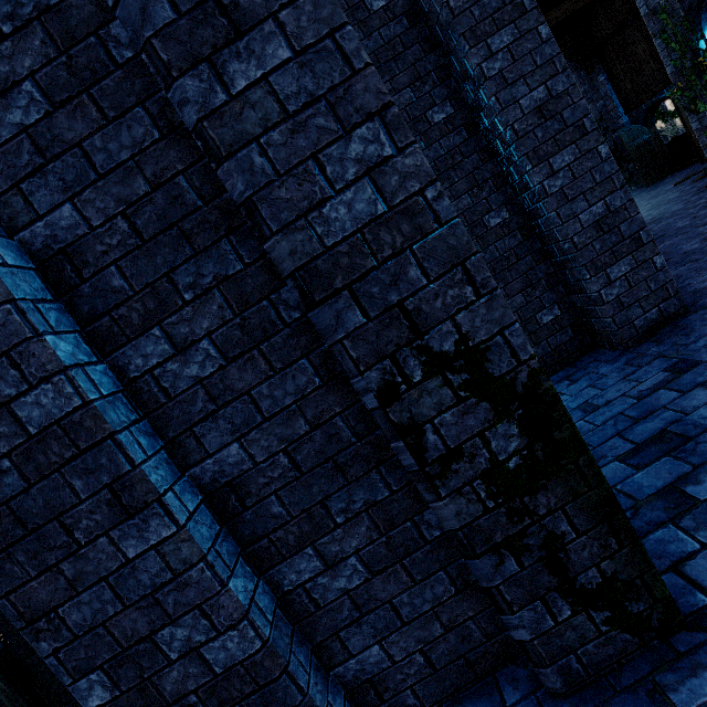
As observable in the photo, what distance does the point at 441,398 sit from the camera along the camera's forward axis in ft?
5.54

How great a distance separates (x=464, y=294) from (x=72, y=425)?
1.91 meters

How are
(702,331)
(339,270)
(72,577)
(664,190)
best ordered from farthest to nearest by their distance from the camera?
(664,190), (702,331), (72,577), (339,270)

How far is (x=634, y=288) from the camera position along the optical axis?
4.51m

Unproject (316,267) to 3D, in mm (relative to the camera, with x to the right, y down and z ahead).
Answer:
(-167, -387, 1600)

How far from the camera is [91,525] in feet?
5.53

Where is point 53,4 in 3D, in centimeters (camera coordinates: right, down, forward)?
(-144, -168, 170)

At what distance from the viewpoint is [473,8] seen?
408cm

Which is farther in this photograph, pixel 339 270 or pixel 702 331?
pixel 702 331

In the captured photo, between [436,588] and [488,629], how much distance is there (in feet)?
1.41

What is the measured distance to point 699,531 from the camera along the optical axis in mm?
2273

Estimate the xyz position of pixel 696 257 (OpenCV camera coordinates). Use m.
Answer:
(5.77, -1.61, 5.95)

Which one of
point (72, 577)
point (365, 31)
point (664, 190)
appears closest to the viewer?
point (72, 577)

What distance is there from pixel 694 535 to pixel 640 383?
2.07m

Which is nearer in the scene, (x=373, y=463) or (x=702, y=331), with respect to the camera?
(x=373, y=463)

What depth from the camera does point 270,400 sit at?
6.40ft

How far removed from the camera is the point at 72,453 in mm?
1646

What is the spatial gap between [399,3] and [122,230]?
16.4ft

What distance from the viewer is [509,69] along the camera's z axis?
4168 millimetres

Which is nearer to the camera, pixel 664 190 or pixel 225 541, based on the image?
pixel 225 541

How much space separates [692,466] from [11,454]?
14.2 ft

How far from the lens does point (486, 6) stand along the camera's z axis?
4086 millimetres

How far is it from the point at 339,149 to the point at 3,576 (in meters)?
2.55
